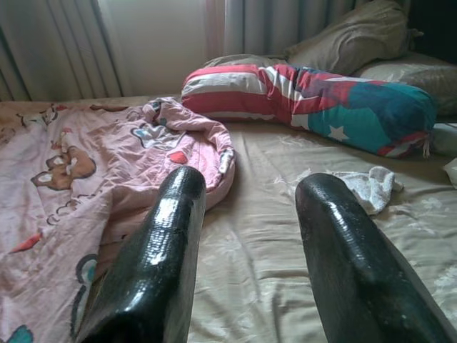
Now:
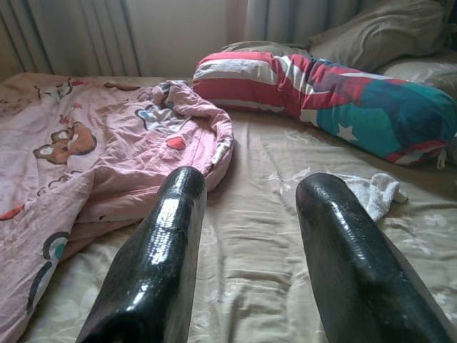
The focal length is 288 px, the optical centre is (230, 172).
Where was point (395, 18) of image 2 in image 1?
[365, 26]
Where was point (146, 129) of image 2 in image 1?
[143, 147]
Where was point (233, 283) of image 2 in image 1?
[267, 283]
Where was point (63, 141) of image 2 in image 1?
[60, 167]
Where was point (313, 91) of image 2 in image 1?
[301, 97]
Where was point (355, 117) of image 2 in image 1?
[345, 118]
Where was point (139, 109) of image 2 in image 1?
[134, 128]
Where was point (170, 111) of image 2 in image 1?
[163, 127]
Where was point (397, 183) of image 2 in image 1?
[392, 174]
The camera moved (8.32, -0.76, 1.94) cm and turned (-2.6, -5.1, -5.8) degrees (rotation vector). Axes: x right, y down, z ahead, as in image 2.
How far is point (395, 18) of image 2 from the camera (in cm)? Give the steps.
In image 1: (365, 26)
Lens distortion: small
Without the rotation = (365, 26) rotated by (2.6, 5.1, 5.8) degrees = (418, 18)
Shift in x = 418 - 395 = 23 px
Pixels from centre = 418 - 230 = 188 px
Depth = (focal length * move right - pixels from centre * move ahead) / shift = (288 * 8.32 - 188 * 1.94) / 23 = (2396.16 - 364.72) / 23 = 2031.44 / 23 = 88.3 cm
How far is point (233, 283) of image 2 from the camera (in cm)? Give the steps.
In image 1: (267, 283)
Lens distortion: small
Without the rotation = (267, 283) rotated by (2.6, 5.1, 5.8) degrees = (282, 274)
Shift in x = 282 - 233 = 49 px
Pixels from centre = 282 - 230 = 52 px
Depth = (focal length * move right - pixels from centre * move ahead) / shift = (288 * 8.32 - 52 * 1.94) / 49 = (2396.16 - 100.88) / 49 = 2295.28 / 49 = 46.8 cm
